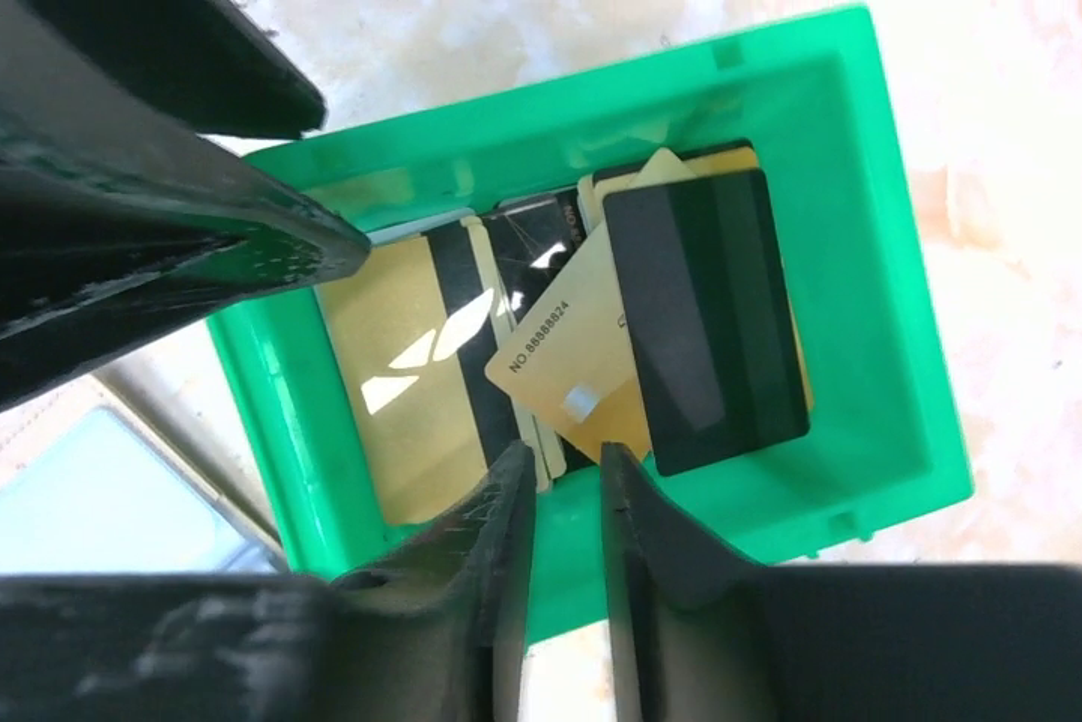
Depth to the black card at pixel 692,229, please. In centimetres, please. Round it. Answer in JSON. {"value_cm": 19}
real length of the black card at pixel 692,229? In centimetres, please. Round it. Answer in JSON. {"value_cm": 8}
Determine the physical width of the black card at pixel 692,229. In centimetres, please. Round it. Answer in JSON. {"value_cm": 5}
